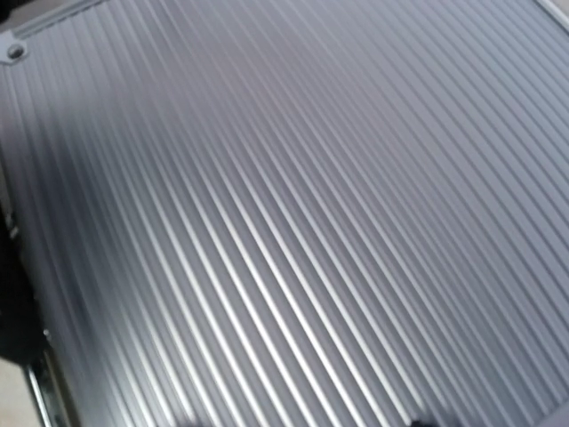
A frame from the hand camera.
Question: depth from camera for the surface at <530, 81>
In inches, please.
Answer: The surface at <530, 81> sits about 6.3 inches away.

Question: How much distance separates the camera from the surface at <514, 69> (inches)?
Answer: Around 6.4 inches.

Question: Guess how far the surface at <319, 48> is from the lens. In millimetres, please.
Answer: Close to 168 millimetres.

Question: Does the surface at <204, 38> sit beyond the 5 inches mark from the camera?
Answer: Yes.

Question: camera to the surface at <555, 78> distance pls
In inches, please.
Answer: It's about 6.4 inches away.

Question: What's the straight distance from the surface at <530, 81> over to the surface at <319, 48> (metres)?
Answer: The distance is about 0.084 metres.

